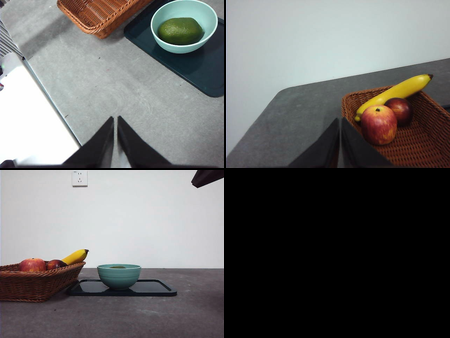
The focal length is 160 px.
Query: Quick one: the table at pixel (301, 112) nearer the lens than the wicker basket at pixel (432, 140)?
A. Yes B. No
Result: B
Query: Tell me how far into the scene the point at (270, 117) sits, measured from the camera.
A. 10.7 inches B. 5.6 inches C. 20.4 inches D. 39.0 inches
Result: C
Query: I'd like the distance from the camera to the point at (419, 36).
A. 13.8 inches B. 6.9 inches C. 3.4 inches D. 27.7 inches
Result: D
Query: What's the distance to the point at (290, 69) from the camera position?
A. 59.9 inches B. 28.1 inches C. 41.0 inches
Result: B
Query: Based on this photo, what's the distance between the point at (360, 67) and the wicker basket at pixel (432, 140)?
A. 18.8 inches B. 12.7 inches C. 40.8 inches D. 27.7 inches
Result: A
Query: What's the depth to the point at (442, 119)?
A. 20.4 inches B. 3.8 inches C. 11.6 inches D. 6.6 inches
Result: C
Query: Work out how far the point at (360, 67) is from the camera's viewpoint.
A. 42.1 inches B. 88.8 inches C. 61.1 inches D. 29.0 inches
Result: D
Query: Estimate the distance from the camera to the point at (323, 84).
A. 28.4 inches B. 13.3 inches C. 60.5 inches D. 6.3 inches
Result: A
